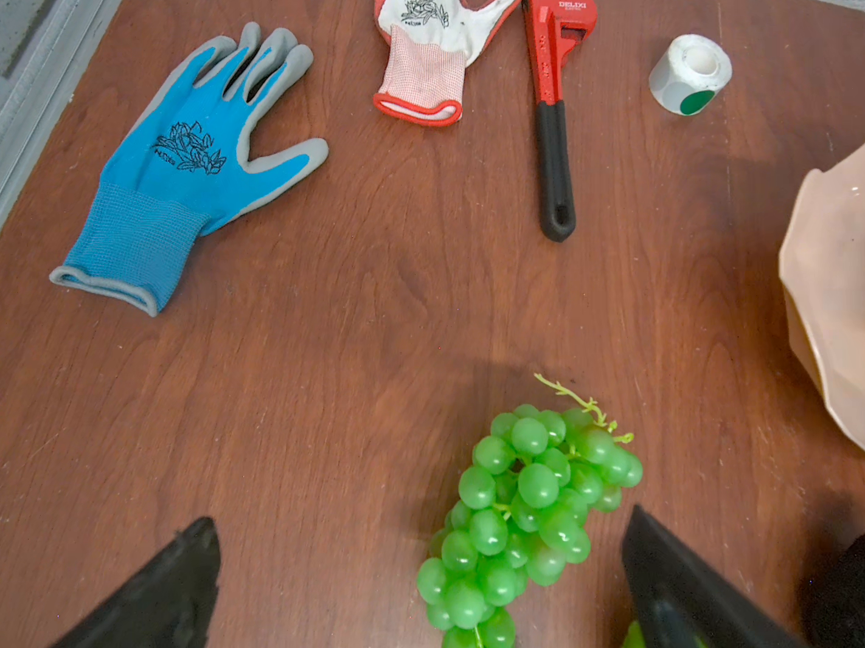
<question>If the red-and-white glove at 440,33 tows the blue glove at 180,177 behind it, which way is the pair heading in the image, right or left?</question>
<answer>Right.</answer>
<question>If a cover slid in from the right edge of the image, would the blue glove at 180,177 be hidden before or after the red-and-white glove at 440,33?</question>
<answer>After.</answer>
